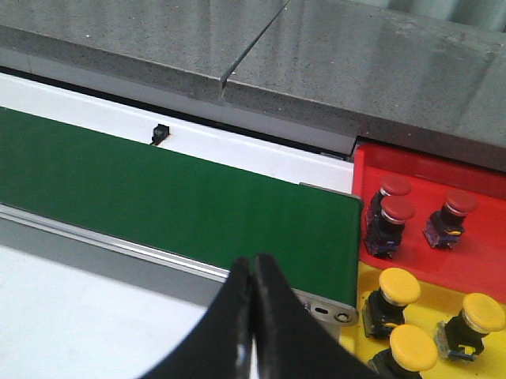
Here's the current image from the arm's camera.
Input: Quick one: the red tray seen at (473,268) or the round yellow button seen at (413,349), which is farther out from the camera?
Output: The red tray
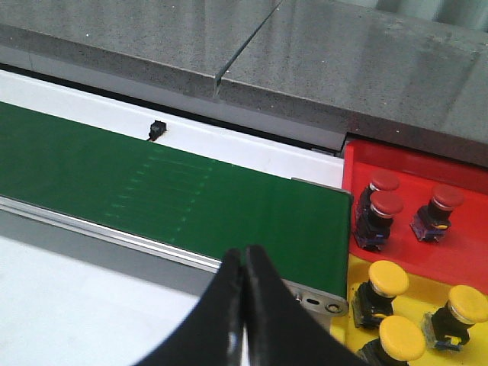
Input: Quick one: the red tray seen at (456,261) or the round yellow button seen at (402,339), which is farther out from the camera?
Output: The red tray
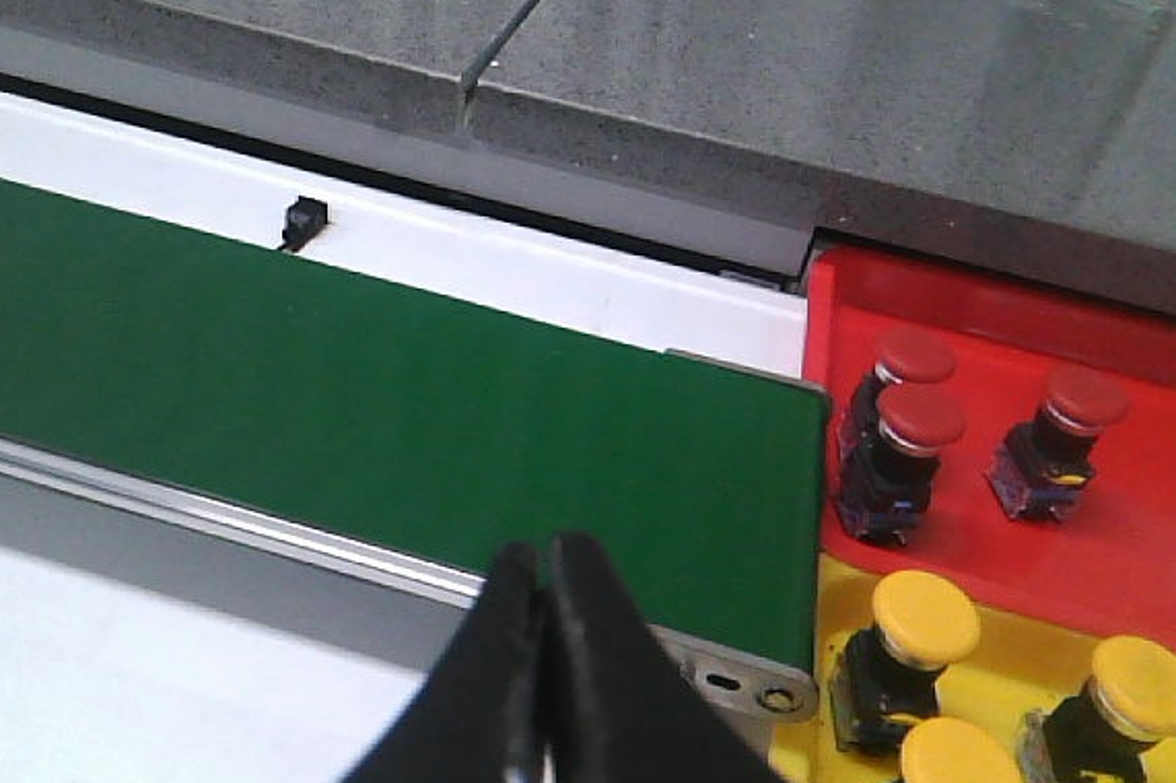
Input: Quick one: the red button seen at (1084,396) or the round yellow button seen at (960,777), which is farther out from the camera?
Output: The red button
